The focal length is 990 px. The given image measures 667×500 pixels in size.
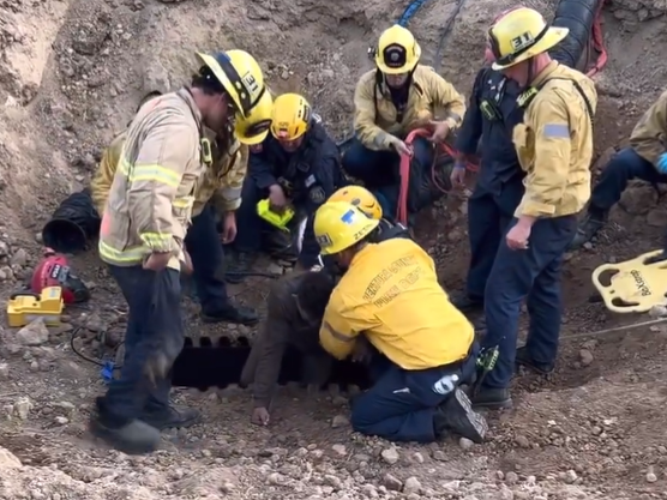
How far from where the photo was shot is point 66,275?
6411 mm

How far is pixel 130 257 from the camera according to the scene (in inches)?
190

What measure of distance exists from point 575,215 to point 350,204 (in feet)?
3.98

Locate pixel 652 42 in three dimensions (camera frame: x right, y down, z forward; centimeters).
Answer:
(262, -171, 820)

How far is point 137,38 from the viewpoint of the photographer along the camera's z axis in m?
8.16

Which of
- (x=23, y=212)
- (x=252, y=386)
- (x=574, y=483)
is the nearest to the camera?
(x=574, y=483)

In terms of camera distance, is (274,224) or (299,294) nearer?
(299,294)

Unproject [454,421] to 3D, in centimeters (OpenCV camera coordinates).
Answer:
(65, 92, 530)

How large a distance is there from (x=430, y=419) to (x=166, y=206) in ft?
6.17

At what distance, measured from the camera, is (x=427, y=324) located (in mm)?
5176

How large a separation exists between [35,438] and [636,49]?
5792 mm

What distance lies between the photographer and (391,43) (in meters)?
6.78

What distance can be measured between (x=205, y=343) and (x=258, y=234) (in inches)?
56.8

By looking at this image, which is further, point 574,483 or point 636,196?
point 636,196

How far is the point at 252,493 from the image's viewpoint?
4.59m

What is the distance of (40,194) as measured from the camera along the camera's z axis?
23.8 feet

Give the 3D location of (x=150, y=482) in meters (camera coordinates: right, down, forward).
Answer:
(-0.86, 1.09, 4.63)

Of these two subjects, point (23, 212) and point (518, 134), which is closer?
point (518, 134)

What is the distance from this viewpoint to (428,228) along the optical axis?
7742 mm

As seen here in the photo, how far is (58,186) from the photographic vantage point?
7.39m

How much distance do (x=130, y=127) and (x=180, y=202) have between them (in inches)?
16.9

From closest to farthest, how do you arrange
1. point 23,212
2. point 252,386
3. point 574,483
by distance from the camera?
point 574,483, point 252,386, point 23,212

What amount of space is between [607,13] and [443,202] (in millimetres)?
2229
